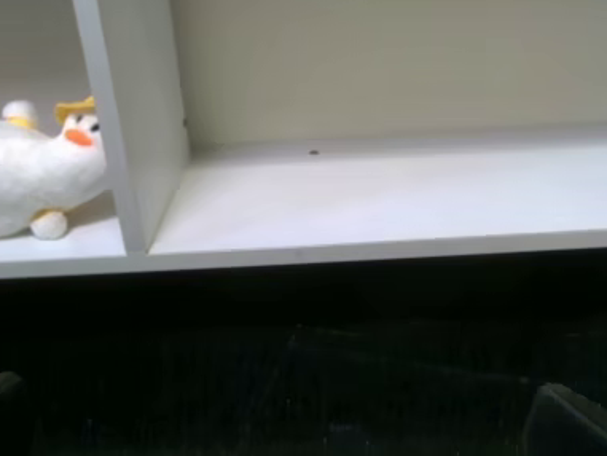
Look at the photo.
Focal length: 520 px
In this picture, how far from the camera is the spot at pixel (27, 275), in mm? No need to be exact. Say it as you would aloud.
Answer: three hundred fifteen millimetres
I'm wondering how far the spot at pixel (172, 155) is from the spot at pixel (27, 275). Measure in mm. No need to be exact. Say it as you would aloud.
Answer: one hundred thirty-six millimetres
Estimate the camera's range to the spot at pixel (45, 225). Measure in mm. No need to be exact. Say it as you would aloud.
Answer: three hundred twenty-six millimetres
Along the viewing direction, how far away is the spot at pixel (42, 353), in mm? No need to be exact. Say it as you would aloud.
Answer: three hundred seventy millimetres
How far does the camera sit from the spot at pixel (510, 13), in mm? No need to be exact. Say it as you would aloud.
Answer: four hundred forty-eight millimetres
